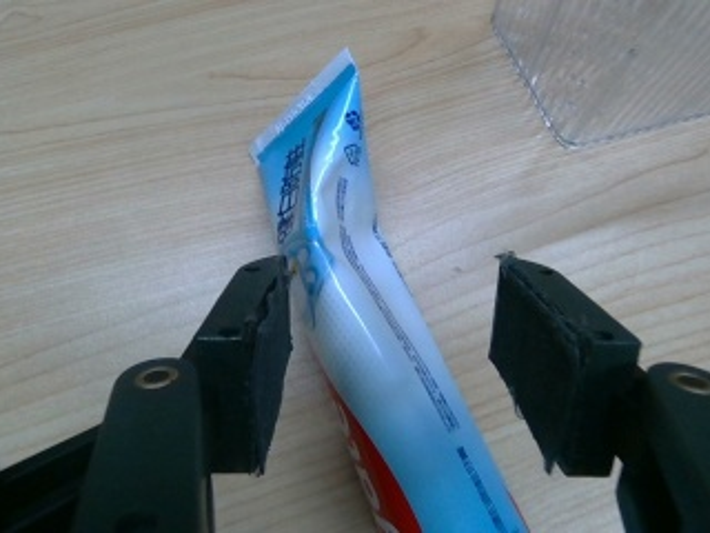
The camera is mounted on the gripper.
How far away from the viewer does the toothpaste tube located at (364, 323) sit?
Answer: It's about 12.9 cm away.
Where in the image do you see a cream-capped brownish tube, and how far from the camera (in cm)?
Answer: No cream-capped brownish tube in view, so I can't say.
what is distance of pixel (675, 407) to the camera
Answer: Approximately 6.2 cm.
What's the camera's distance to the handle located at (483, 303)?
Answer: I can't tell, because I don't see any handle.
